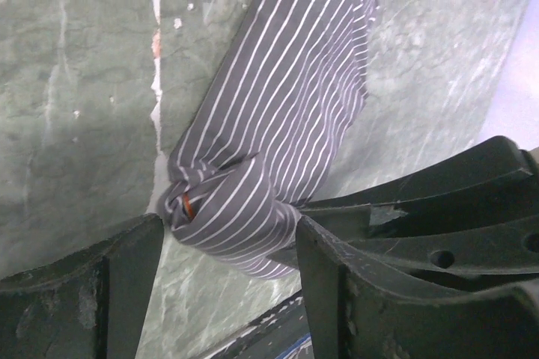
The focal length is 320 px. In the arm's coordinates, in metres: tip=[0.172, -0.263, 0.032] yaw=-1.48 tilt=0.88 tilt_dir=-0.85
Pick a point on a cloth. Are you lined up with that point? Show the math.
Cloth: pixel (267, 104)
Going straight down, the gripper lands at: (226, 219)
Gap right in the picture ≈ 0.037 m
Gap up in the picture ≈ 0.046 m
Picture right, in the arm's axes = (cos(yaw), sin(yaw)) = (cos(-1.48), sin(-1.48)) = (0.091, -0.996)
Picture up, in the arm's axes = (-sin(yaw), cos(yaw)) = (0.996, 0.091)
Move = gap right × picture right + gap up × picture up = 0.037 × (0.091, -0.996) + 0.046 × (0.996, 0.091) = (0.049, -0.033) m
Goal = tip + move = (0.172, -0.263) + (0.049, -0.033) = (0.221, -0.296) m
Distance to move = √(0.049² + (-0.033)²) = 0.059 m
Lined up (within 0.02 m)? 0.059 ≥ 0.02, so no
